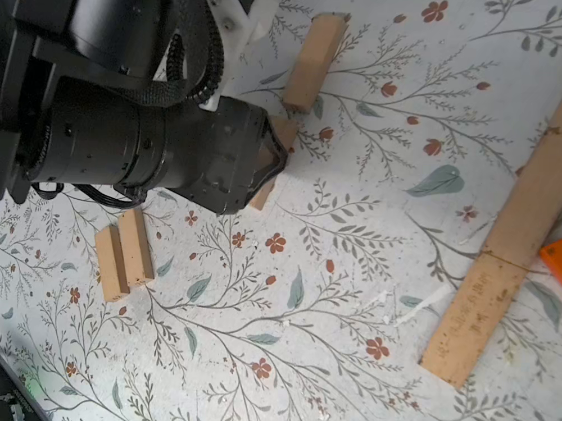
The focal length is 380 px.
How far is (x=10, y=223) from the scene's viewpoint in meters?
0.488

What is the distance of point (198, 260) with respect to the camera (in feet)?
1.149

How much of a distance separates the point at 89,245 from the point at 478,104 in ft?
1.276

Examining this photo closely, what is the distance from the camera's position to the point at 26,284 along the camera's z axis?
44.1 centimetres

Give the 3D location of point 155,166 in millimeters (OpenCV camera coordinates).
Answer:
(-69, -22, 197)

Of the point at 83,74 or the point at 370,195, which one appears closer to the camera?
the point at 83,74

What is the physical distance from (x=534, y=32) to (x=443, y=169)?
9.6cm

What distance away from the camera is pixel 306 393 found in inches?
11.31

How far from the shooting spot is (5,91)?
0.123 m

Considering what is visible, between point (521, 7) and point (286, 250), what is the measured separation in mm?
220

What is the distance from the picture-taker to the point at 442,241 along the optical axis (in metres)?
0.283

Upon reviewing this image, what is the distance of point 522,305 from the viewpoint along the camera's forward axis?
0.852ft

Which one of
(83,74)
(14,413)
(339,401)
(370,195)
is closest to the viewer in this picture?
(83,74)

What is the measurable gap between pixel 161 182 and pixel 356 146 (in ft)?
0.563

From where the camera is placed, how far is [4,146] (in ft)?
0.408

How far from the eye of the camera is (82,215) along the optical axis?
0.428 meters

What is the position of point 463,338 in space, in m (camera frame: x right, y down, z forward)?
(0.105, 0.072, 0.251)

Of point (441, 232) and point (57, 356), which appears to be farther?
point (57, 356)

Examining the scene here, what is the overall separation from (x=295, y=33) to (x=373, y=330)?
0.830 feet

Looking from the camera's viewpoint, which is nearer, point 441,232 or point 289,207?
point 441,232

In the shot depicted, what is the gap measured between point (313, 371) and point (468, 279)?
11.8 cm

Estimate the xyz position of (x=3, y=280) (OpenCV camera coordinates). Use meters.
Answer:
(-0.393, 0.092, 0.462)

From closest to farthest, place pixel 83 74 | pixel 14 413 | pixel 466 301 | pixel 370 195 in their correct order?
pixel 83 74, pixel 466 301, pixel 370 195, pixel 14 413
